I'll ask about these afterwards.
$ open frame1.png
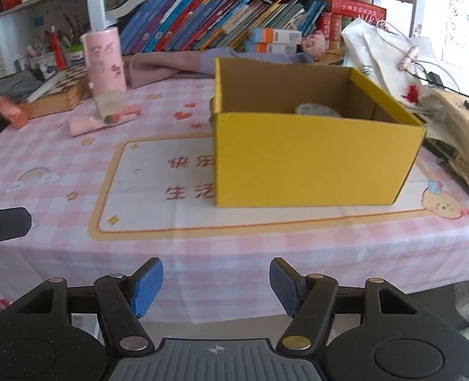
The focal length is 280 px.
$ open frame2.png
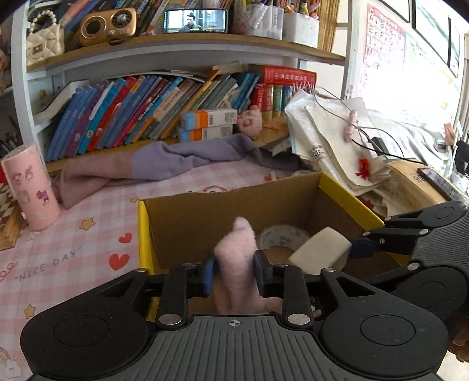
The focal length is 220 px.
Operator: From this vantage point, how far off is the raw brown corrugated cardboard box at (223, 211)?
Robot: 25 cm
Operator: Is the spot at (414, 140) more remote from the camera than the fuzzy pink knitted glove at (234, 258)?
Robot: yep
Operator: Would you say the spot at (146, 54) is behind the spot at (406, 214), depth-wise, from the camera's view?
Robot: yep
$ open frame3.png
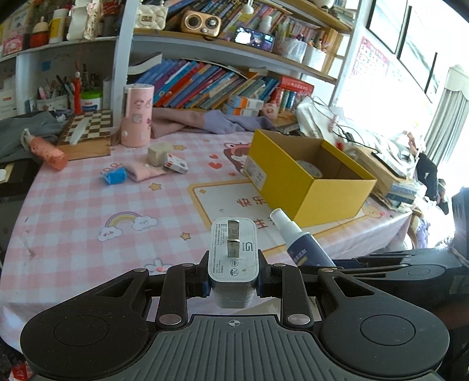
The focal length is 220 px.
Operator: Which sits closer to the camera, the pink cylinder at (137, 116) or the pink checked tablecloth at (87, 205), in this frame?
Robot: the pink checked tablecloth
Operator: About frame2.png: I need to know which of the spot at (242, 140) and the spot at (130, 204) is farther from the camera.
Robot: the spot at (242, 140)
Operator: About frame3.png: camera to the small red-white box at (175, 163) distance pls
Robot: 45 cm
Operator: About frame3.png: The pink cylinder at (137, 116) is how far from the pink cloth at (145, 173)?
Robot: 17 cm
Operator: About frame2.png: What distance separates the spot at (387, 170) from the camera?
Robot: 39 cm
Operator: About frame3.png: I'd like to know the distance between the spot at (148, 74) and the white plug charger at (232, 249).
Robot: 75 cm
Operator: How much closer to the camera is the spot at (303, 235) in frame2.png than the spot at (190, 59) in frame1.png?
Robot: 33 cm
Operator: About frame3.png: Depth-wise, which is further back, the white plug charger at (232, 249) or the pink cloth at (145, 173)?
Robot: the pink cloth
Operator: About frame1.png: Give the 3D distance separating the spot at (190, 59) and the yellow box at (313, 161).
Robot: 49 cm
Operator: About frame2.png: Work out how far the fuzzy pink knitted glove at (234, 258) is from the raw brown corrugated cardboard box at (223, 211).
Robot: 13 cm
